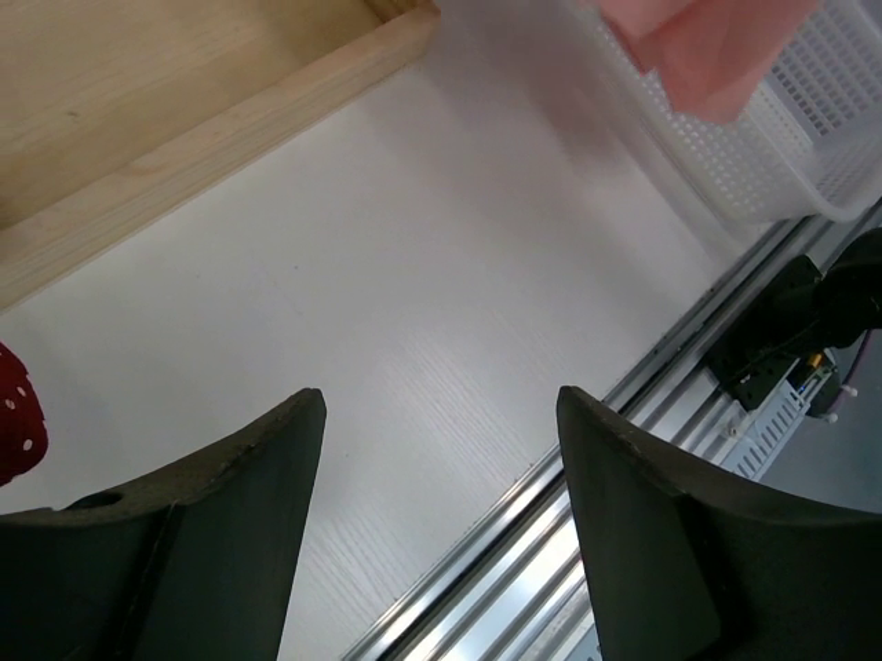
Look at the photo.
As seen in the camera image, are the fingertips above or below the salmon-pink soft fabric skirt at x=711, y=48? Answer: below
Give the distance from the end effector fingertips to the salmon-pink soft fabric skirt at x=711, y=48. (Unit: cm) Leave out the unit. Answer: 36.4
